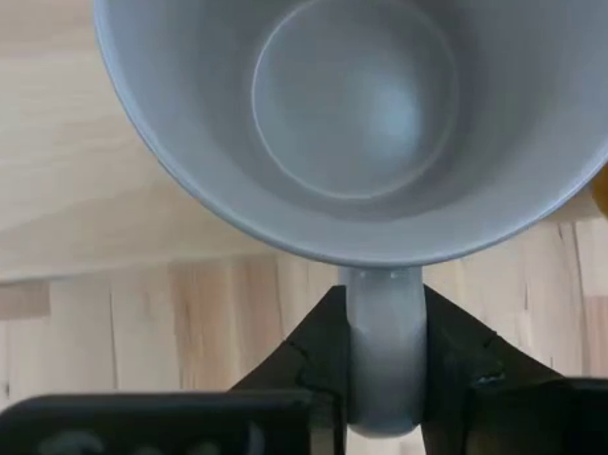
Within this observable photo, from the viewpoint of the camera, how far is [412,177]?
128mm

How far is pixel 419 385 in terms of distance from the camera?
0.08 m

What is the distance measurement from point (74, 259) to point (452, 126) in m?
0.15

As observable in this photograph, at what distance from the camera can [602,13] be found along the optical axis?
8.2 cm

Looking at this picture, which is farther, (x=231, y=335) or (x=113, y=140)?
(x=231, y=335)

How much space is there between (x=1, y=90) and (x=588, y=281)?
0.37 meters

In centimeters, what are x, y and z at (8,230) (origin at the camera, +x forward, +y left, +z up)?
(17.3, 11.5, -0.1)

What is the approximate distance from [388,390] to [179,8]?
92mm

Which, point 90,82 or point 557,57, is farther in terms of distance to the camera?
point 90,82

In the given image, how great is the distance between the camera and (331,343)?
7.2cm

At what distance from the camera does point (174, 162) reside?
7.0 cm

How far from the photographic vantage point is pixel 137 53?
8.1 cm

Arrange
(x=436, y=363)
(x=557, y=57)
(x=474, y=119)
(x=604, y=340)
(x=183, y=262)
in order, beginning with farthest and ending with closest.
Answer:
(x=604, y=340) > (x=183, y=262) > (x=474, y=119) > (x=557, y=57) > (x=436, y=363)

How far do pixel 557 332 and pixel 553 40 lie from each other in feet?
0.92

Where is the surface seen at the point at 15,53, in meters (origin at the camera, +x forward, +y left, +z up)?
(0.175, 0.114, 0.069)

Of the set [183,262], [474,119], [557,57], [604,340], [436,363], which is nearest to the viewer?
[436,363]

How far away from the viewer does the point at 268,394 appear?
3.6 cm

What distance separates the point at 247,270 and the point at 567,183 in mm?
258

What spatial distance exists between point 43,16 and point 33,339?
230mm

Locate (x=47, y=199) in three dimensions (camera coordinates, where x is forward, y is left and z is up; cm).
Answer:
(17.3, 10.0, 1.1)

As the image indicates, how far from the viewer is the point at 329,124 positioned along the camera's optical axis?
0.13 meters

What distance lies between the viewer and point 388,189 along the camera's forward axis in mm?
127

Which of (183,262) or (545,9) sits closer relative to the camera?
(545,9)
